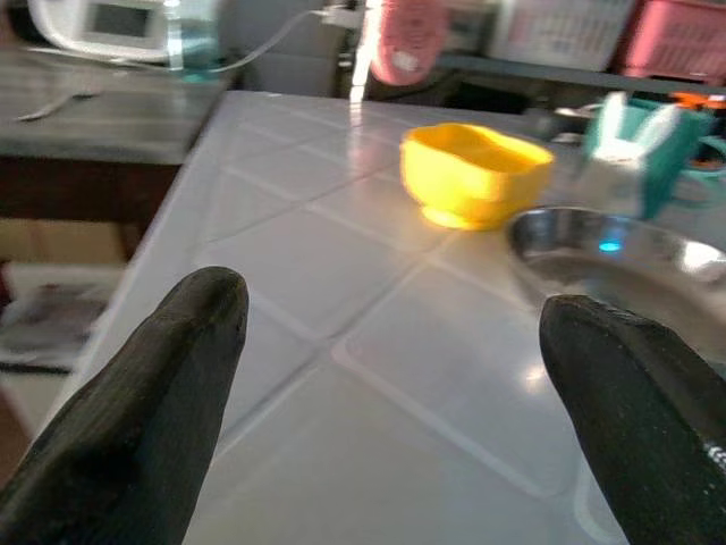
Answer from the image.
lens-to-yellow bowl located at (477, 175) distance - 28.3 cm
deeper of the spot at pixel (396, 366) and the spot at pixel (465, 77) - the spot at pixel (465, 77)
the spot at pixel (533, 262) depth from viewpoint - 28.5 cm
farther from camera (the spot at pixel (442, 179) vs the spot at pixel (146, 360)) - the spot at pixel (442, 179)
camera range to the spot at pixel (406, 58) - 68.3 cm
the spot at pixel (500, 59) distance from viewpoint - 77.5 cm
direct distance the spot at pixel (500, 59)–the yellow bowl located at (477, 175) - 59.8 cm
